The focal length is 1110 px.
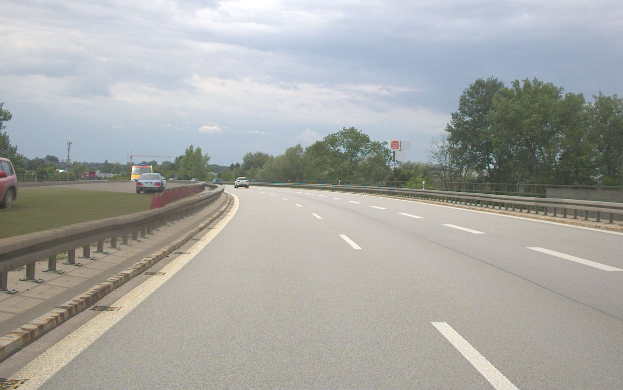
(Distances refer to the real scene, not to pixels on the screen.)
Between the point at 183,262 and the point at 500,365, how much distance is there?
37.3 feet

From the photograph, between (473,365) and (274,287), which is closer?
(473,365)

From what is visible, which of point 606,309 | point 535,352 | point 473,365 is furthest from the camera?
point 606,309

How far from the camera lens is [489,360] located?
29.7ft

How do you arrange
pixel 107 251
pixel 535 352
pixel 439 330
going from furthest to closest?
1. pixel 107 251
2. pixel 439 330
3. pixel 535 352

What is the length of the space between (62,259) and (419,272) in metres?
5.44

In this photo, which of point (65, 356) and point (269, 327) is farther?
point (269, 327)

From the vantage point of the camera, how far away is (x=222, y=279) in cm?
1630

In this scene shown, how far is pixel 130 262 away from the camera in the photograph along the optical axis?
17.7 metres

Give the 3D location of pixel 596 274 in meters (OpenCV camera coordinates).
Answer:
(4.34, 1.25, 16.80)

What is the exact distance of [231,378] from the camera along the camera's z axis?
325 inches

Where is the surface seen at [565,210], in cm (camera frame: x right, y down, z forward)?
(937, 70, 4072)

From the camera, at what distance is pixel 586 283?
15.5m

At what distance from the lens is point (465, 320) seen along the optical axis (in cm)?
1150

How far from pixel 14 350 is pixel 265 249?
44.8ft

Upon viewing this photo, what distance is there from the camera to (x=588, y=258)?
1999cm

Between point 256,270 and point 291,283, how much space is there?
2261mm

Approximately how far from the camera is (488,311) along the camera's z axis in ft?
40.5

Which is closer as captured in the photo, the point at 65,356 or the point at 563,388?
the point at 563,388

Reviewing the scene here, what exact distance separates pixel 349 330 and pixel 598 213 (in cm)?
2742

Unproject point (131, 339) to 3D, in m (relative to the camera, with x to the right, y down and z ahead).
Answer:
(-1.63, 1.35, 10.24)

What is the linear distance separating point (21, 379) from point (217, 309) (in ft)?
14.9

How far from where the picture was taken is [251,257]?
2054cm
